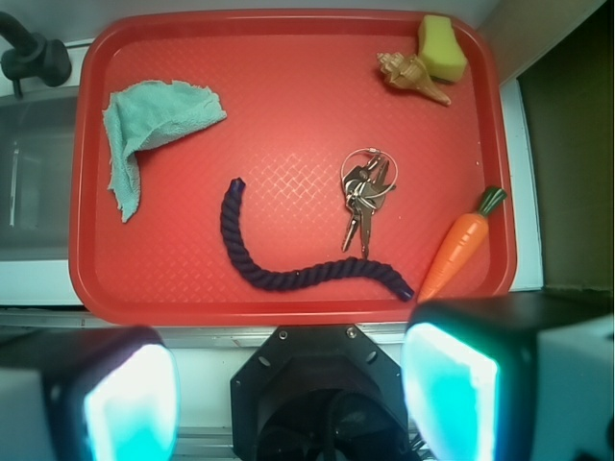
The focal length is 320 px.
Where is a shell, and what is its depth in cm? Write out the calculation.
Position in the image: (410, 74)
Endpoints: (410, 90), (420, 59)
Size in pixels = sqrt((420 - 410)^2 + (90 - 59)^2) = 33 px
Physical size: about 2.9 cm
Distance = focal length * physical size / size in pixels = 320 * 2.9 / 33 = 28.1 cm
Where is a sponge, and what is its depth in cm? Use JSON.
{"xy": [441, 46], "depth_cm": 29.2}
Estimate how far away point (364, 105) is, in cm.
31.6
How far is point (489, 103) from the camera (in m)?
0.304
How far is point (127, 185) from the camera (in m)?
0.299
